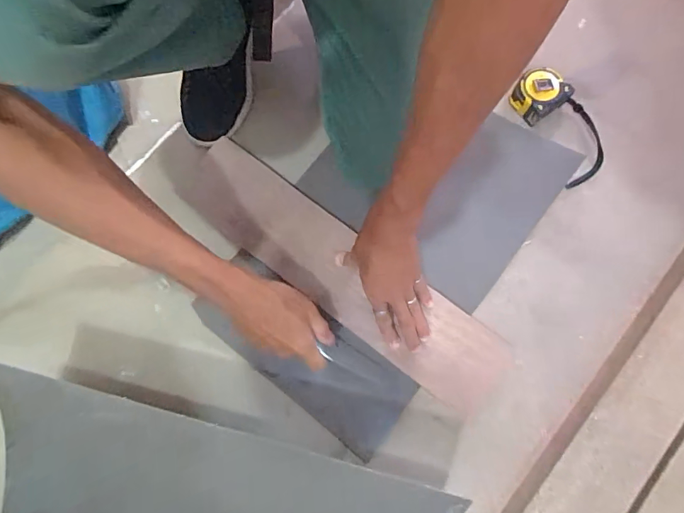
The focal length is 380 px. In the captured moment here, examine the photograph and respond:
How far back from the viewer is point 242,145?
566 mm

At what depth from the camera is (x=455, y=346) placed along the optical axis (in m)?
0.481

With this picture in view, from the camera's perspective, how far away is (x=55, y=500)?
0.432 meters

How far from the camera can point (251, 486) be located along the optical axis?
43.4 cm

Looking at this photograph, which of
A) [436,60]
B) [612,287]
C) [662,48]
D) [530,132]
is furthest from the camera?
[662,48]

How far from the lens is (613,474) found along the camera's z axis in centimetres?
42.6

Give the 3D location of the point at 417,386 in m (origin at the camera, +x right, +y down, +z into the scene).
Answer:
(0.096, 0.165, 0.484)

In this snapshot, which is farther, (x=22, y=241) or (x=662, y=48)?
(x=662, y=48)

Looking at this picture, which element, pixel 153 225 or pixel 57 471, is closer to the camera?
pixel 153 225

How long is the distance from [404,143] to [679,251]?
451 millimetres

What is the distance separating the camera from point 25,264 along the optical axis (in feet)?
1.715

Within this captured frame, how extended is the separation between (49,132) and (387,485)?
481 millimetres

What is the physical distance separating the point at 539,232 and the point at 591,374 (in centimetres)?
19.5

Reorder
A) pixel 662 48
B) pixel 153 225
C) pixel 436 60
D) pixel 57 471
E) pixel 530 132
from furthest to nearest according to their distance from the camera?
pixel 662 48 → pixel 530 132 → pixel 57 471 → pixel 153 225 → pixel 436 60

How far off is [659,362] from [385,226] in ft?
1.273

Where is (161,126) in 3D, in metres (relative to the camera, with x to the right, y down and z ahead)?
(-0.278, -0.199, 0.585)

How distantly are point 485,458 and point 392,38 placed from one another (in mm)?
487

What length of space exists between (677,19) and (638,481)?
740 millimetres

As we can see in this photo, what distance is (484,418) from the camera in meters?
0.472

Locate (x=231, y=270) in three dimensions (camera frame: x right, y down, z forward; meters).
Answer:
(-0.104, 0.013, 0.358)

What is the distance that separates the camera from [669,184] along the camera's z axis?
542mm

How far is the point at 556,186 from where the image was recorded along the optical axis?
0.519 metres
